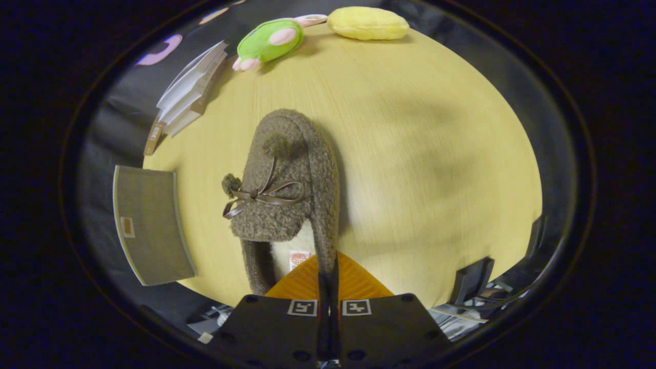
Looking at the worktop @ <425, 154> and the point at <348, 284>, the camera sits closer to the point at <348, 284>.
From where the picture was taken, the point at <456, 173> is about 16.1 centimeters away.
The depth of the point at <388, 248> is 17.0 centimeters.
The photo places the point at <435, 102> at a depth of 17.0 centimeters.
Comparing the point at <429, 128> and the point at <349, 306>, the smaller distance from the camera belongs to the point at <349, 306>.
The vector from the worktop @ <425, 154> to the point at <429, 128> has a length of 4.2 centimeters.
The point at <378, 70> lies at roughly 18.8 centimeters from the camera.
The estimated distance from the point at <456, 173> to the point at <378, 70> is 20.6 centimeters.
